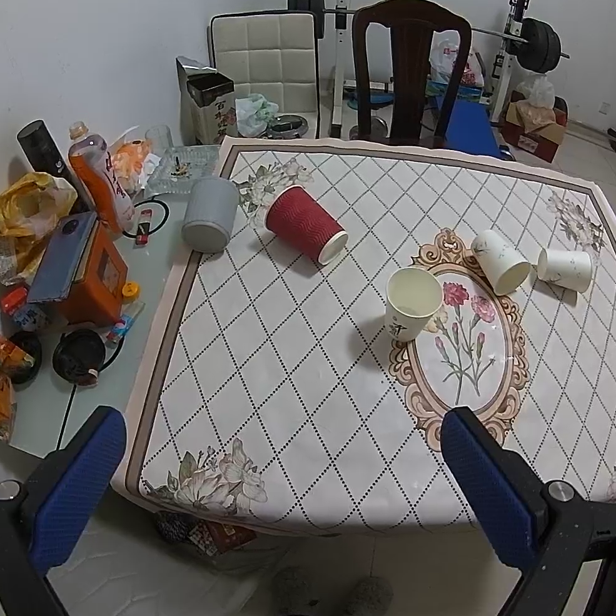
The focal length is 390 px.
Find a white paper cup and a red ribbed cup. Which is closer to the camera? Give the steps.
White paper cup: pixel (501, 263), depth ~ 50.0 cm
Red ribbed cup: pixel (296, 217), depth ~ 55.7 cm
Compare the depths: 50.0 < 55.7
Closer to the camera: white paper cup
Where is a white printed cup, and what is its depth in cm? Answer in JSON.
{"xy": [567, 269], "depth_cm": 49.5}
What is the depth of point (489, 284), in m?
0.550
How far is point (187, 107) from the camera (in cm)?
114.5
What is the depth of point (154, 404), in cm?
48.6
